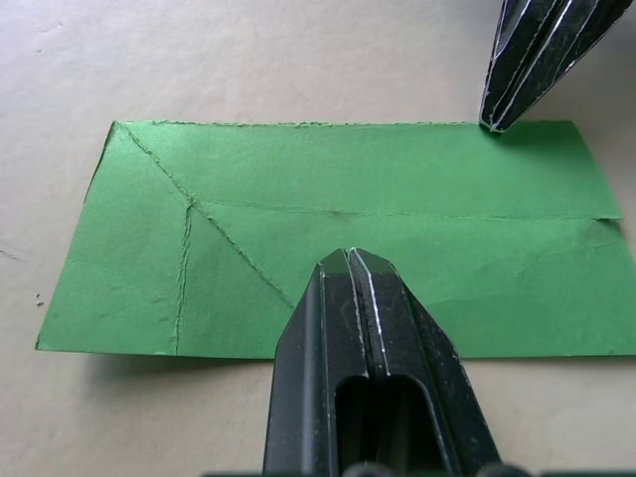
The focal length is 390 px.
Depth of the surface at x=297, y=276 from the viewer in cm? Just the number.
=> 9.9
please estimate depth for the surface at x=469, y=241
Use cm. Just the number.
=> 10.3
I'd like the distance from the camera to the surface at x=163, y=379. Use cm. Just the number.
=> 9.1
